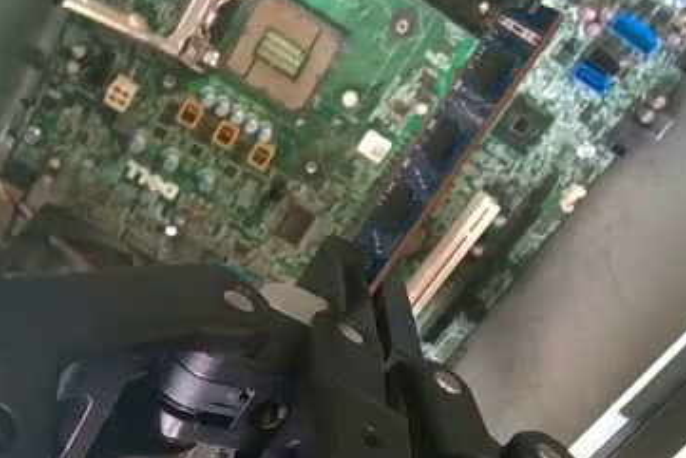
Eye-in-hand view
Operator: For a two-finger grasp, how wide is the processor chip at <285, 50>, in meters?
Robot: Maybe 0.039 m.
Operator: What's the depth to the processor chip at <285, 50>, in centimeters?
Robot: The processor chip at <285, 50> sits about 32.8 cm away.
